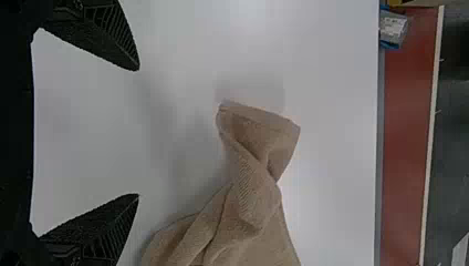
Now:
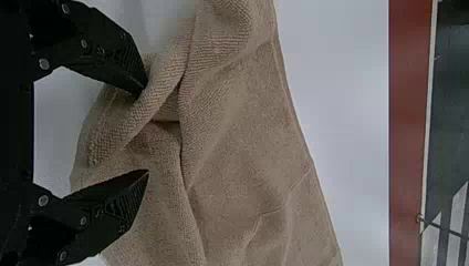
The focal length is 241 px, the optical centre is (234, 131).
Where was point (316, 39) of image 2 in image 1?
[313, 172]
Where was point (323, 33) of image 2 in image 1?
[319, 167]
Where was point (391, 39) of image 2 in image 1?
[393, 94]
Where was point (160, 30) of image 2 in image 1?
[191, 184]
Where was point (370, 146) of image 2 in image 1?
[355, 248]
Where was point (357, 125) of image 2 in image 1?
[345, 232]
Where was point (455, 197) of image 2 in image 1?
[455, 249]
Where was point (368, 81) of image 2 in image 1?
[357, 196]
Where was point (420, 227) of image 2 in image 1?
out of view
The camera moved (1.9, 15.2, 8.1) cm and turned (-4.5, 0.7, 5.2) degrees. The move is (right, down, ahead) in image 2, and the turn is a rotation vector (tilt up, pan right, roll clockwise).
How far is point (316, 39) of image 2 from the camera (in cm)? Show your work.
Same point in image 1: (313, 172)
Lens distortion: small
Corrected for the turn = (313, 172) rotated by (4.5, -0.7, -5.2) degrees = (312, 146)
Parallax in y = 146 − 39 = 107 px
Pixels from centre = 146 − 131 = 15 px
Depth = (focal length × move down − pixels from centre × move ahead) / parallax = (241 × 15.2 − 15 × 8.1) / 107 = (3663.2 − 121.5) / 107 = 3541.7 / 107 = 33.1 cm
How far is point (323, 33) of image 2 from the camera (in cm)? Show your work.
Same point in image 1: (319, 167)
Lens distortion: small
Corrected for the turn = (319, 167) rotated by (4.5, -0.7, -5.2) degrees = (317, 140)
Parallax in y = 140 − 33 = 107 px
Pixels from centre = 140 − 131 = 9 px
Depth = (focal length × move down − pixels from centre × move ahead) / parallax = (241 × 15.2 − 9 × 8.1) / 107 = (3663.2 − 72.9) / 107 = 3590.3 / 107 = 33.6 cm
